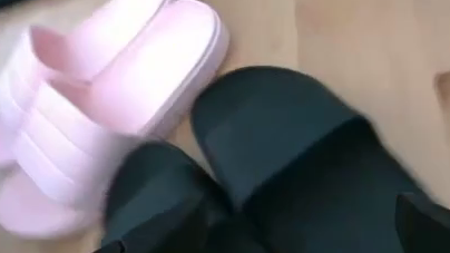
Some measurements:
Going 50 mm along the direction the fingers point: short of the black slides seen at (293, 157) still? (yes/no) yes
